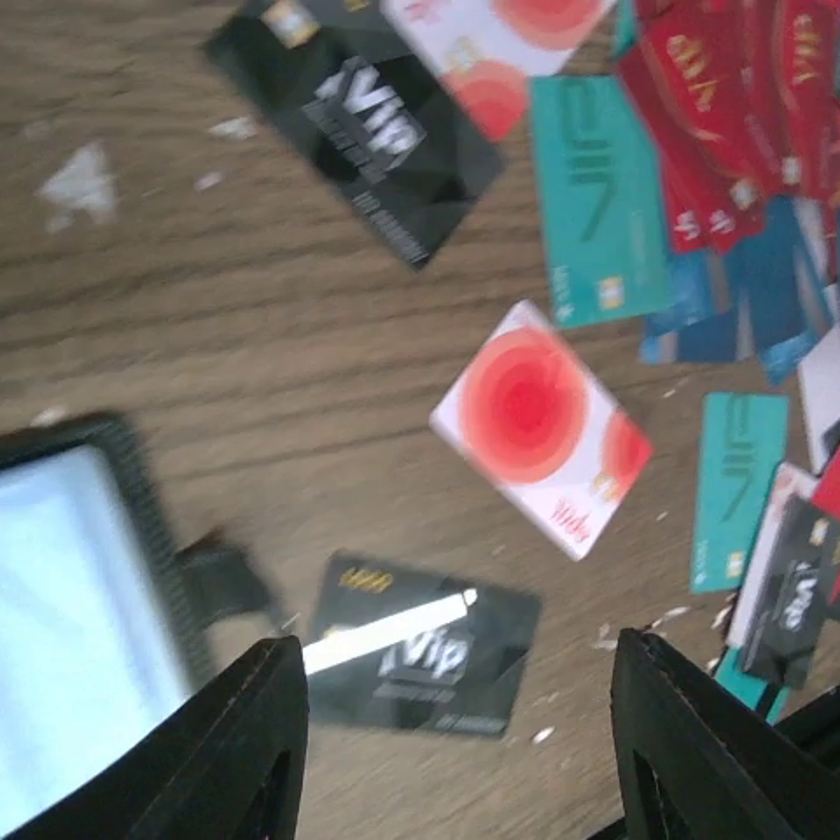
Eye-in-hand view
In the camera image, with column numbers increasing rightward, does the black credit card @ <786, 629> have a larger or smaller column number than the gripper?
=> larger
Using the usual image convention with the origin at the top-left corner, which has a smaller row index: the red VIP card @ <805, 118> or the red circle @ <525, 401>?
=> the red VIP card
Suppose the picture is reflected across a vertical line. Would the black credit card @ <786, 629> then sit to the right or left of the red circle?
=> left
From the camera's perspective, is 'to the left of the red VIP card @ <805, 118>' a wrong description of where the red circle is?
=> no
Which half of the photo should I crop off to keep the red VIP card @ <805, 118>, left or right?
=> left
